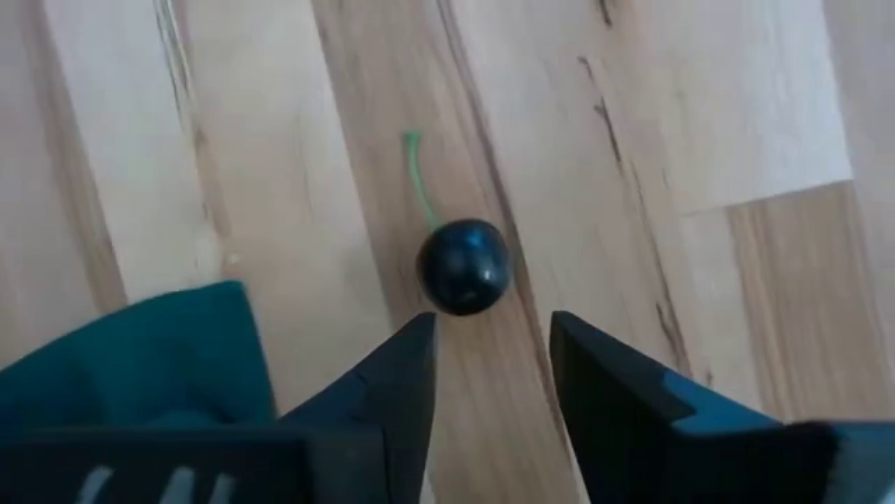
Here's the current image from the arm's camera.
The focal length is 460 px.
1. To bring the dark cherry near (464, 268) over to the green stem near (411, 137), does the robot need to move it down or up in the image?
up
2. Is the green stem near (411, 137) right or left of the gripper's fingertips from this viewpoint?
left
